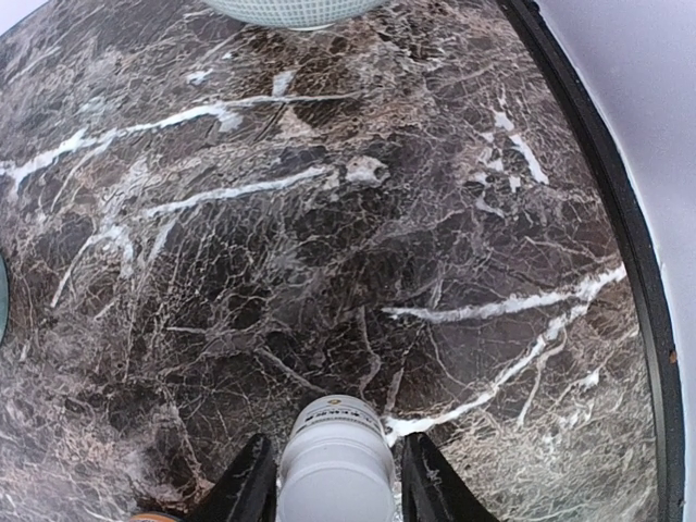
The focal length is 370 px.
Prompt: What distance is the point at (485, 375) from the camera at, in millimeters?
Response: It's roughly 136 millimeters from the lens.

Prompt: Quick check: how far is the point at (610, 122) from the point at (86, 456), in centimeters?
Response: 36.1 centimeters

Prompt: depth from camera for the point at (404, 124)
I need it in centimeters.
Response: The camera is 14.8 centimeters from the point at (404, 124).

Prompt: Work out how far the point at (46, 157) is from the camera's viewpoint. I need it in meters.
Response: I'd say 0.151 meters.

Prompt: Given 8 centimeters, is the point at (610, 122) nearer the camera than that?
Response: nope

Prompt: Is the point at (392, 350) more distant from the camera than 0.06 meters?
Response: yep

